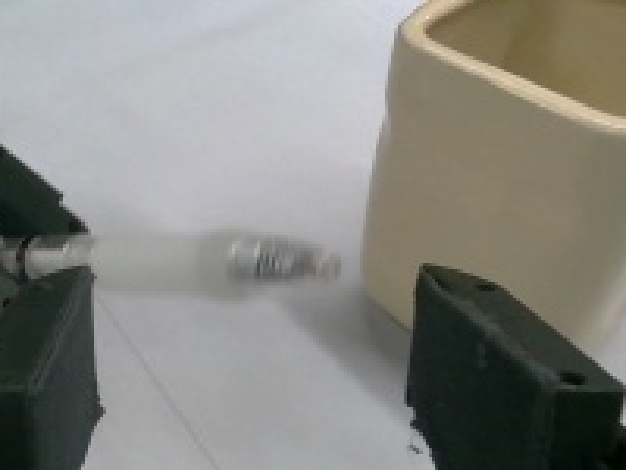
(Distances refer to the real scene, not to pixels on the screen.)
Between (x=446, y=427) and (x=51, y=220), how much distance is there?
113 mm

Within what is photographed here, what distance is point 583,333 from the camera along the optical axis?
0.22 metres

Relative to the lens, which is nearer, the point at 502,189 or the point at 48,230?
the point at 48,230

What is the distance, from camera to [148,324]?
0.830 ft

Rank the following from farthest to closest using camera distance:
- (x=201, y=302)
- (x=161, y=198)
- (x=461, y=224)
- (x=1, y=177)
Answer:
(x=161, y=198), (x=201, y=302), (x=461, y=224), (x=1, y=177)

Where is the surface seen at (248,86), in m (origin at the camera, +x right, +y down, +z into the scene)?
(-0.037, -0.083, 0.386)

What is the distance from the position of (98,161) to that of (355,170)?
0.12 metres

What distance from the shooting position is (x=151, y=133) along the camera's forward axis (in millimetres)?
348

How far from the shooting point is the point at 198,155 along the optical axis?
33.6cm

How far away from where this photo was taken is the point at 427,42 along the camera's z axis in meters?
0.20

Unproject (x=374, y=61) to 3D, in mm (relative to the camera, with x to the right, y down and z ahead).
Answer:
(33, -100, 413)

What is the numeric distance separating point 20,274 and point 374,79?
10.88 inches

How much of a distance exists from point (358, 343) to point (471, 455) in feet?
0.54

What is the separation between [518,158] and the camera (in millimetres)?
185

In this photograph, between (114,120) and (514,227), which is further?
(114,120)

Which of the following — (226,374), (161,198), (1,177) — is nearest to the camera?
(1,177)

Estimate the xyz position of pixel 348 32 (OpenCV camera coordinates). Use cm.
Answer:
(1.9, -12.4, 43.8)

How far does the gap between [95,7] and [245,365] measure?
0.31m

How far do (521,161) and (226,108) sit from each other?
0.21 m

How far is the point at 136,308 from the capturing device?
0.850 ft

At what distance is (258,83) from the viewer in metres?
0.39

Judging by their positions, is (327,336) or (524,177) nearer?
(524,177)

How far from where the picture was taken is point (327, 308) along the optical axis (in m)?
0.27
